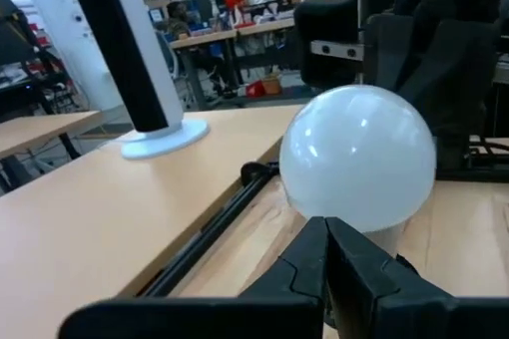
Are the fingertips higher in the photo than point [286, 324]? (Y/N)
Y
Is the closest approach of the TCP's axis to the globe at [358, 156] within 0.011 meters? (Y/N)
N
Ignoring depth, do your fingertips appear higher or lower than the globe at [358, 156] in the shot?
lower
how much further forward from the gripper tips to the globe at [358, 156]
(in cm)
1.8 centimeters
